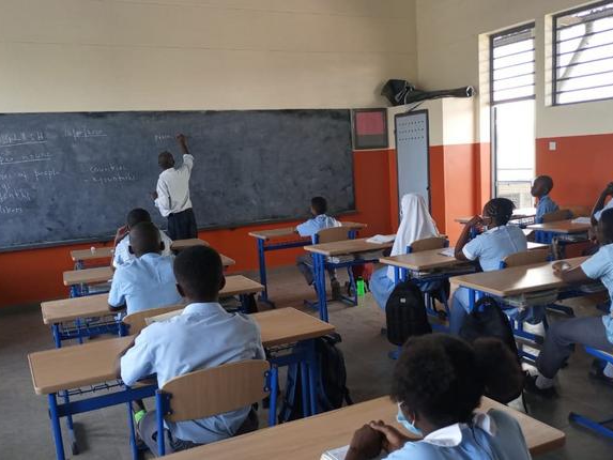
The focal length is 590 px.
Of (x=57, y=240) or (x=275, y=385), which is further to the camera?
(x=57, y=240)

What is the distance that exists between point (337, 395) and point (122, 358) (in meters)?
1.13

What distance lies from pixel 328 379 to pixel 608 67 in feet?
16.4

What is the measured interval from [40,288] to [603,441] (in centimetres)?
580

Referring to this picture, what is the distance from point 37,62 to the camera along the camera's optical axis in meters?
6.36

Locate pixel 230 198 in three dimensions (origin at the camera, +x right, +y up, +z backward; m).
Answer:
(-0.95, 0.40, -7.45)

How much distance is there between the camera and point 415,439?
1361 millimetres

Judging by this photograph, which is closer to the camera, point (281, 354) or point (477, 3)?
point (281, 354)

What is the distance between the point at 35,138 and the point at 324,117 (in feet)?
11.5

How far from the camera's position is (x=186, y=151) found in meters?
7.01

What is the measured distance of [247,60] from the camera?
7.42m

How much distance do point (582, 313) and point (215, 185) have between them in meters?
4.42

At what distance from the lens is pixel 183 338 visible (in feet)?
6.75

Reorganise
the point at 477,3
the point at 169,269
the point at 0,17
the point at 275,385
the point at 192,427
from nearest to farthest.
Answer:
the point at 192,427
the point at 275,385
the point at 169,269
the point at 0,17
the point at 477,3

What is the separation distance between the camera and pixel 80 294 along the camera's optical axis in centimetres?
500

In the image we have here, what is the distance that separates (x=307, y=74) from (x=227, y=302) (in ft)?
15.6

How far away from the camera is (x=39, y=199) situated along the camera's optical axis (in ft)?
21.2

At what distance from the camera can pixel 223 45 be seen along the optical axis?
727cm

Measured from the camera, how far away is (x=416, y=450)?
115 cm

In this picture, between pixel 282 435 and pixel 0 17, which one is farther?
pixel 0 17

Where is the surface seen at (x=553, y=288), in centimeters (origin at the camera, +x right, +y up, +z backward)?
(141, -33, -327)

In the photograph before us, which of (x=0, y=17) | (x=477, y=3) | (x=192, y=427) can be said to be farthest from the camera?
(x=477, y=3)

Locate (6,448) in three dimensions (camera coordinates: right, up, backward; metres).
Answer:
(-1.65, -1.21, -3.34)
